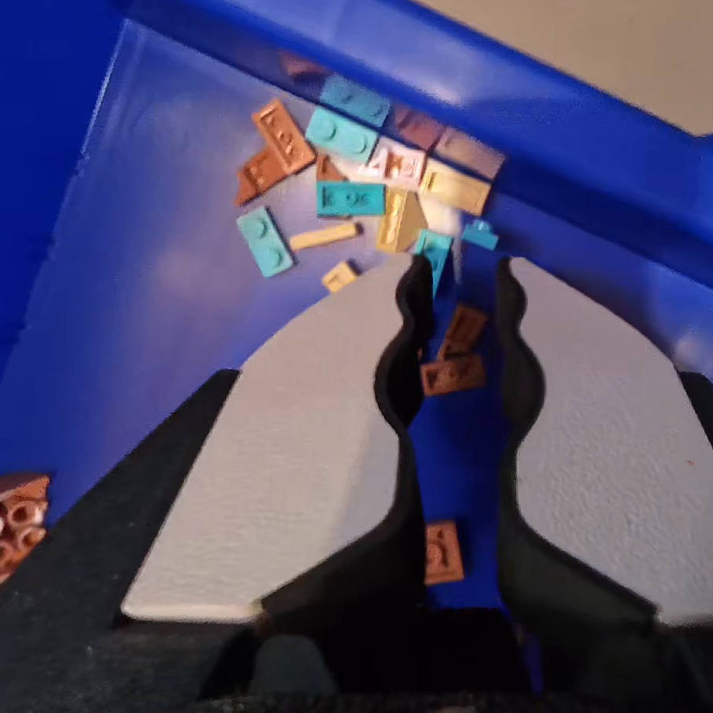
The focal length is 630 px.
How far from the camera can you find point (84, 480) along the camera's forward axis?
0.186 meters

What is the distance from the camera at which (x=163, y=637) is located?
66 mm

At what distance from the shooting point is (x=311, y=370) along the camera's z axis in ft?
0.316

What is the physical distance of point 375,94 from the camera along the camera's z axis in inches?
4.38

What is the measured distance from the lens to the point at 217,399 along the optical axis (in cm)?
9.3

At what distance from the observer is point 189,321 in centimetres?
17.1

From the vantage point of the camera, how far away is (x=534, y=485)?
0.074 meters

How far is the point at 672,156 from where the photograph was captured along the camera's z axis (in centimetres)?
9.8

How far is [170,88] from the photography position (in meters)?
0.159
